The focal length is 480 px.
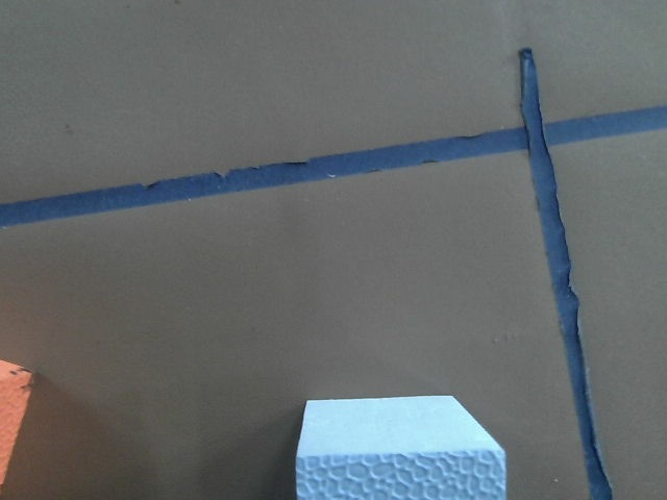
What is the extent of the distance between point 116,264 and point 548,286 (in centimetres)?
18.0

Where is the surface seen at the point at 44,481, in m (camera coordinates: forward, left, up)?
(0.195, 0.117, -0.093)

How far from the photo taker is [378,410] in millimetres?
180

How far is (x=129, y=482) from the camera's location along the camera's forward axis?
0.196 m

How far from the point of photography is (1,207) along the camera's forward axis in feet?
0.667

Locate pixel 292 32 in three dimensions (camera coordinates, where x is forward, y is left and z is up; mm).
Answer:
(209, 18, 95)

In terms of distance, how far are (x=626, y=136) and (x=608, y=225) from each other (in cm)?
3.9

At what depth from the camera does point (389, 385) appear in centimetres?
19.9

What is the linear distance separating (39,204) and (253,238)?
92mm

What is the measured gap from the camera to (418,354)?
200mm

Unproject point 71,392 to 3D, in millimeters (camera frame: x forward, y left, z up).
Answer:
(198, 107, -57)

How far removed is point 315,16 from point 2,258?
16.7 cm

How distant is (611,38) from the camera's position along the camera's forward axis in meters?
0.209

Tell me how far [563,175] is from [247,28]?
14.9cm

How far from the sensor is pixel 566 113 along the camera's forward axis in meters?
0.206

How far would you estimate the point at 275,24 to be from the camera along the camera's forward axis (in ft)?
0.685

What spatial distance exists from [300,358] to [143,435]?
0.071 m

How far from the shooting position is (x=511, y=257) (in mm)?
202
